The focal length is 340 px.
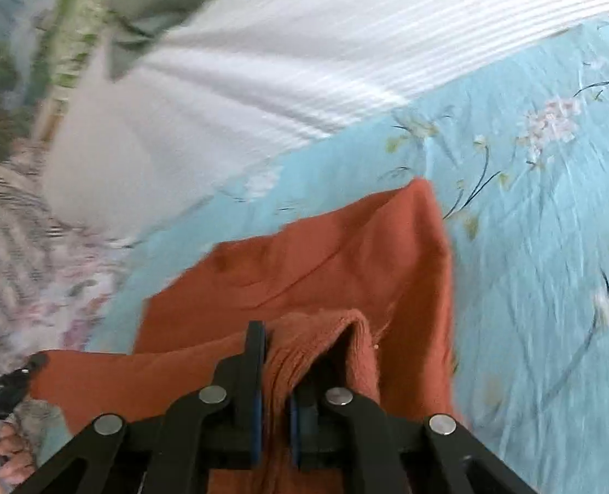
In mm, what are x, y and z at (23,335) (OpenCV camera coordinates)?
(-654, 217, 568)

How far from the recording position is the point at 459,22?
349mm

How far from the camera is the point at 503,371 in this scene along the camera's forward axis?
15.9 centimetres

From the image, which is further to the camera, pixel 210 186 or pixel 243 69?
pixel 210 186

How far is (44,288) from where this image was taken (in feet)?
2.148

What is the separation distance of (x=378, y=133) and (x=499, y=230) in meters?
0.230

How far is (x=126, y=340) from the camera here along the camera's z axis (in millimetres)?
522

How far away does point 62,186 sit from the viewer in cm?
64.5

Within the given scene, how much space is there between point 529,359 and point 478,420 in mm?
44

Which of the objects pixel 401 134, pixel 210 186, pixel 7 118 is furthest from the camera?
pixel 7 118

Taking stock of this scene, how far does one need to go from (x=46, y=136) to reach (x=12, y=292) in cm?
49.7

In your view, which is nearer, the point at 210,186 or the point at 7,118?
the point at 210,186

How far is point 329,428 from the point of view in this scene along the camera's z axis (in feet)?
0.239

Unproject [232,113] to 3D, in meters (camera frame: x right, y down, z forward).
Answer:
(-0.105, -0.201, 0.468)

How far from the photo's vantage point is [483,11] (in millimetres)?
329

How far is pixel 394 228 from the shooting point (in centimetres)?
24.5

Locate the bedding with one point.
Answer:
(604, 265)

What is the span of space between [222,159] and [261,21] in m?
0.237
